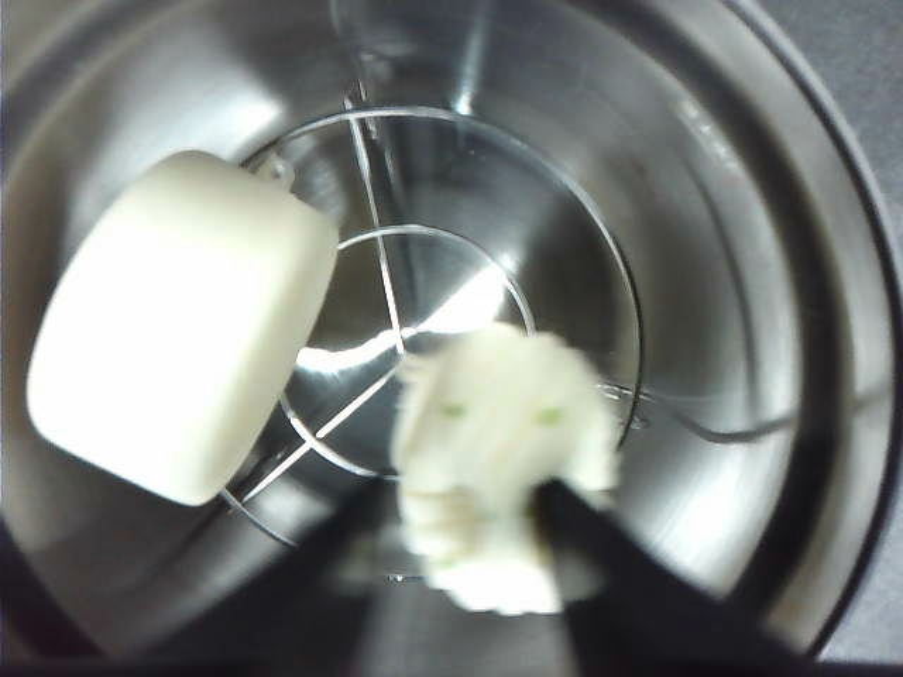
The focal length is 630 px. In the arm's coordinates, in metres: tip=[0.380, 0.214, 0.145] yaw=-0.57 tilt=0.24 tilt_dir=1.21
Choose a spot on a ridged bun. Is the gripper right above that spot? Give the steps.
Ridged bun: at (501, 467)
Going straight down, the gripper lands at: (467, 489)
Gap right in the picture ≈ 0.006 m
Gap up in the picture ≈ 0.010 m
Picture right, in the arm's axes = (cos(yaw), sin(yaw)) = (cos(-0.57), sin(-0.57)) = (0.842, -0.540)
Picture up, in the arm's axes = (-sin(yaw), cos(yaw)) = (0.540, 0.842)
Move = gap right * picture right + gap up * picture up = 0.006 * (0.842, -0.540) + 0.010 * (0.540, 0.842) = (0.010, 0.005) m
Goal = tip + move = (0.380, 0.214) + (0.010, 0.005) = (0.390, 0.219) m
Length of the move = sqrt(0.010^2 + 0.005^2) = 0.011 m
Lined up (within 0.02 m)? 0.011 < 0.02, so yes
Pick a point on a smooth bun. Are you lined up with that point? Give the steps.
Smooth bun: at (177, 325)
Going straight down, the gripper lands at: (467, 489)
Gap right in the picture ≈ -0.045 m
Gap up in the picture ≈ 0.034 m
Picture right, in the arm's axes = (cos(yaw), sin(yaw)) = (cos(-0.57), sin(-0.57)) = (0.842, -0.540)
Picture up, in the arm's axes = (-sin(yaw), cos(yaw)) = (0.540, 0.842)
Move = gap right * picture right + gap up * picture up = -0.045 * (0.842, -0.540) + 0.034 * (0.540, 0.842) = (-0.020, 0.053) m
Goal = tip + move = (0.380, 0.214) + (-0.020, 0.053) = (0.360, 0.267) m
Length of the move = sqrt((-0.020)^2 + 0.053^2) = 0.057 m
Lined up (within 0.02 m)? 0.057 >= 0.02, so no
